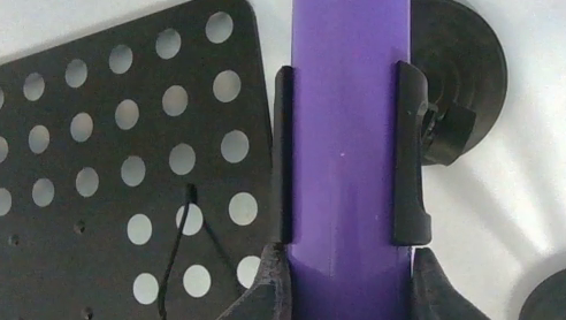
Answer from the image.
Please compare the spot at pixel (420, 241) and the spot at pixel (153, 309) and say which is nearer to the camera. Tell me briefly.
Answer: The spot at pixel (420, 241) is closest.
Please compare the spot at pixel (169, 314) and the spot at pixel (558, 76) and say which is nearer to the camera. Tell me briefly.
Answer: The spot at pixel (558, 76) is closest.
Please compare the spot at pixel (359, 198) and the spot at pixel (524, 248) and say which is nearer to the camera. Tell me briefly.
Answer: The spot at pixel (359, 198) is closest.
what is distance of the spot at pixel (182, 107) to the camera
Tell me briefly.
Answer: Around 0.373 m.
